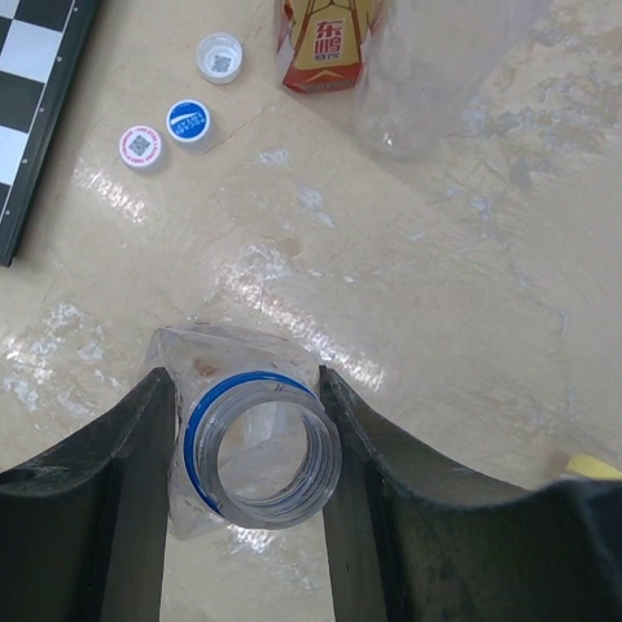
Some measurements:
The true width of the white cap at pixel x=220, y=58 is thirty-two millimetres.
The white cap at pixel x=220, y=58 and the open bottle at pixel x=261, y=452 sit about two hundred ninety-nine millimetres from each other.
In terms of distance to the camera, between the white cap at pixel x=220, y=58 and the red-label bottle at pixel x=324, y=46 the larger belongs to the white cap.
